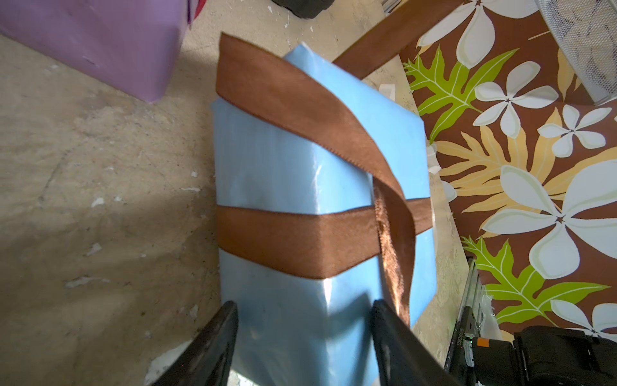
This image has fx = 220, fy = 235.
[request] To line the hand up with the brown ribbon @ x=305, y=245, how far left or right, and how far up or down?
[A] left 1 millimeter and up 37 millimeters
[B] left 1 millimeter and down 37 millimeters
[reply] A
